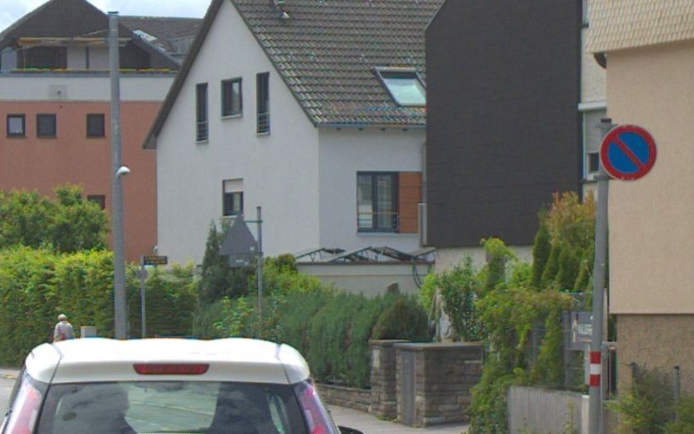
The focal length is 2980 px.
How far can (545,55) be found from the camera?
55.3 m

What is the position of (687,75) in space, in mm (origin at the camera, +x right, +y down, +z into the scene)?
(3221, -1326, 28462)

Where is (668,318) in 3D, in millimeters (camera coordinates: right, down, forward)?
(3074, 971, 28750)

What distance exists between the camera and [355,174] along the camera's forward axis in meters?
79.7

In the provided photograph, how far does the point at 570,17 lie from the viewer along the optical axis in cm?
5479

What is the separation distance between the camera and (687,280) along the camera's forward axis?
28411 mm

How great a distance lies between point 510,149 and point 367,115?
76.9ft

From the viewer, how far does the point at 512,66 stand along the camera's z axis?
56.5m

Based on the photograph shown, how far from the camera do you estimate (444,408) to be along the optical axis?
41434 mm

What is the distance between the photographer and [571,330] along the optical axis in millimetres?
33248

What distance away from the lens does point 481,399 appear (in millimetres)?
41427

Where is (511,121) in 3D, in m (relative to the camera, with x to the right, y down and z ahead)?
(3.10, -1.79, 56.52)

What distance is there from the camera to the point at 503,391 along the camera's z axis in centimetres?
3661
